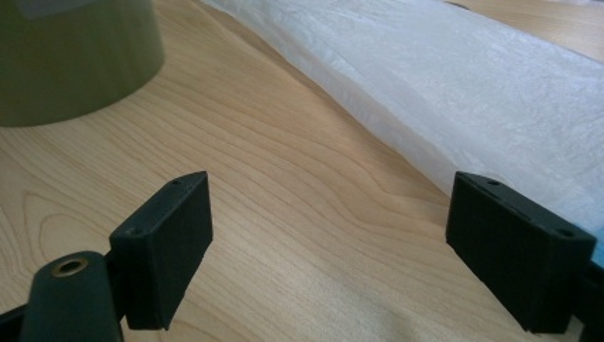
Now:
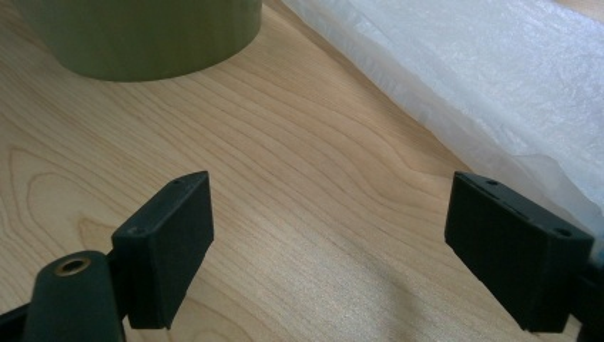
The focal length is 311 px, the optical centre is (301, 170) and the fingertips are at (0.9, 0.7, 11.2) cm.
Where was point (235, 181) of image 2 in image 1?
[225, 213]
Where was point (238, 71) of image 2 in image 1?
[228, 111]
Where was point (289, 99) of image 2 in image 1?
[274, 133]
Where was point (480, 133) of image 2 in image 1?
[442, 156]
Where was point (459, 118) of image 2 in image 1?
[424, 143]
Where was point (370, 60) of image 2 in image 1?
[346, 94]
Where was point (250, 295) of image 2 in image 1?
[237, 317]
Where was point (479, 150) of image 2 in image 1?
[444, 171]
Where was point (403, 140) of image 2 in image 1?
[378, 165]
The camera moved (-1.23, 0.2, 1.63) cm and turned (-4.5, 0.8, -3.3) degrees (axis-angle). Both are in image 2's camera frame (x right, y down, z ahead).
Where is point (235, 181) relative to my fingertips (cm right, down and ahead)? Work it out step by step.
Match in image 1: (225, 213)
Lens distortion: small
Without the rotation = (225, 213) rotated by (4.5, -0.8, 3.3) degrees = (219, 184)
Shift in x = 219 - 235 = -16 px
Pixels from centre = 219 - 301 = -82 px
Depth = (focal length * move right - pixels from centre * move ahead) / shift = (311 * (-1.23) - (-82) * 1.63) / (-16) = (-382.53 - (-133.66)) / (-16) = -248.87 / (-16) = 15.6 cm
Right of the camera = (x - centre x) * depth / focal length = (235 - 301) * 15.6 / 311 = -3.3 cm
Down from the camera = (y - centre y) * depth / focal length = (181 - 170) * 15.6 / 311 = 0.6 cm
Offset = (right, down, depth) - fingertips = (-3.3, 0.6, 15.6) - (0.9, 0.7, 11.2) = (-4.2, -0.1, 4.4) cm
Would closing now pinch that exact spot? no
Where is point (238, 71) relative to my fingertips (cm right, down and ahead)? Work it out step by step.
Match in image 1: (228, 111)
Lens distortion: small
Without the rotation = (228, 111) rotated by (4.5, -0.8, 3.3) degrees = (226, 81)
Shift in x = 226 - 238 = -12 px
Pixels from centre = 226 - 301 = -75 px
Depth = (focal length * move right - pixels from centre * move ahead) / shift = (311 * (-1.23) - (-75) * 1.63) / (-12) = (-382.53 - (-122.25)) / (-12) = -260.28 / (-12) = 21.7 cm
Right of the camera = (x - centre x) * depth / focal length = (238 - 301) * 21.7 / 311 = -4.4 cm
Down from the camera = (y - centre y) * depth / focal length = (71 - 170) * 21.7 / 311 = -6.9 cm
Offset = (right, down, depth) - fingertips = (-4.4, -6.9, 21.7) - (0.9, 0.7, 11.2) = (-5.3, -7.6, 10.5) cm
Would closing now pinch that exact spot? no
